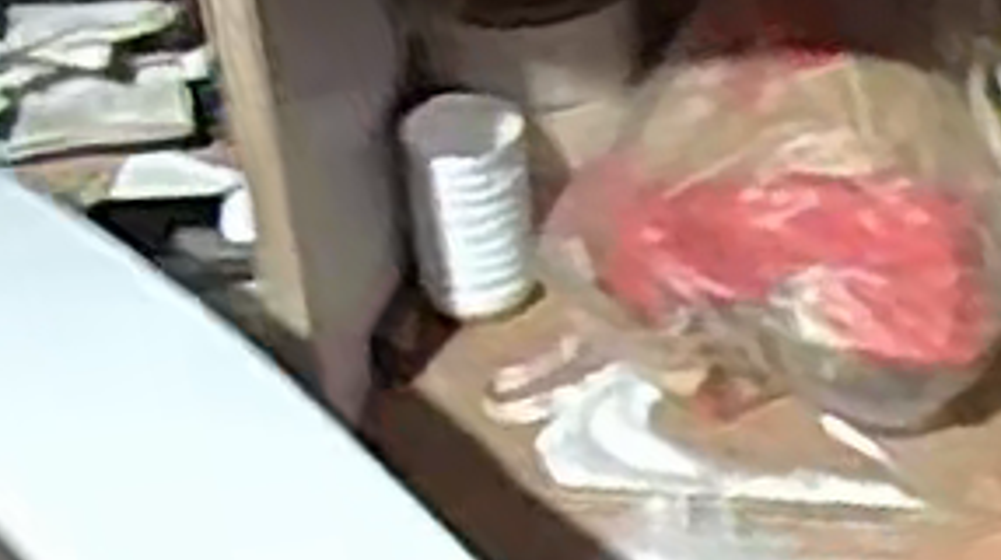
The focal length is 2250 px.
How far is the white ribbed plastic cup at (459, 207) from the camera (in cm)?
113.0
